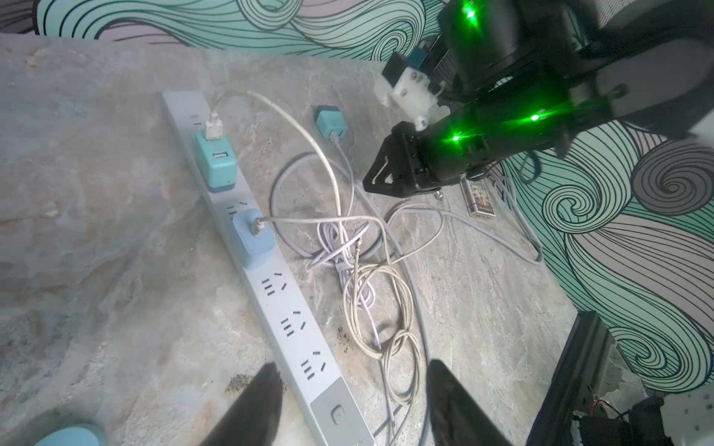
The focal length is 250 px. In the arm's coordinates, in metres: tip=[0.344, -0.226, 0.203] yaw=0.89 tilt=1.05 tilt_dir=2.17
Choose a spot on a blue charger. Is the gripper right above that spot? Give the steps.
Blue charger: pixel (251, 238)
Where the gripper would land: (266, 374)
Offset right in the picture: about -0.040 m
Offset up in the picture: about 0.100 m
Picture right, in the arm's axes = (cos(yaw), sin(yaw)) = (cos(0.89), sin(0.89)) = (0.629, 0.777)
Picture up, in the arm's axes = (-sin(yaw), cos(yaw)) = (-0.777, 0.629)
Move = offset right * picture right + offset up * picture up = -0.040 * (0.629, 0.777) + 0.100 * (-0.777, 0.629) = (-0.103, 0.032) m
Target = tip + move = (0.344, -0.226) + (-0.103, 0.032) = (0.241, -0.194) m
Length of the move = sqrt((-0.103)^2 + 0.032^2) = 0.108 m
Lined up (within 0.02 m)? 0.108 >= 0.02, so no
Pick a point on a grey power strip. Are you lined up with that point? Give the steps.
Grey power strip: pixel (287, 308)
Where the gripper would land: (266, 374)
Offset right in the picture: about 0.007 m
Offset up in the picture: about 0.055 m
Picture right, in the arm's axes = (cos(yaw), sin(yaw)) = (cos(0.89), sin(0.89)) = (0.629, 0.777)
Picture up, in the arm's axes = (-sin(yaw), cos(yaw)) = (-0.777, 0.629)
Move = offset right * picture right + offset up * picture up = 0.007 * (0.629, 0.777) + 0.055 * (-0.777, 0.629) = (-0.038, 0.040) m
Target = tip + move = (0.344, -0.226) + (-0.038, 0.040) = (0.306, -0.186) m
Length of the move = sqrt((-0.038)^2 + 0.040^2) = 0.055 m
Lined up (within 0.02 m)? 0.055 >= 0.02, so no
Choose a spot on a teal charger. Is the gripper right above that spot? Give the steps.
Teal charger: pixel (216, 162)
Where the gripper would land: (266, 374)
Offset right in the picture: about -0.082 m
Offset up in the picture: about 0.159 m
Picture right, in the arm's axes = (cos(yaw), sin(yaw)) = (cos(0.89), sin(0.89)) = (0.629, 0.777)
Picture up, in the arm's axes = (-sin(yaw), cos(yaw)) = (-0.777, 0.629)
Move = offset right * picture right + offset up * picture up = -0.082 * (0.629, 0.777) + 0.159 * (-0.777, 0.629) = (-0.175, 0.036) m
Target = tip + move = (0.344, -0.226) + (-0.175, 0.036) = (0.169, -0.190) m
Length of the move = sqrt((-0.175)^2 + 0.036^2) = 0.179 m
Lined up (within 0.02 m)? 0.179 >= 0.02, so no
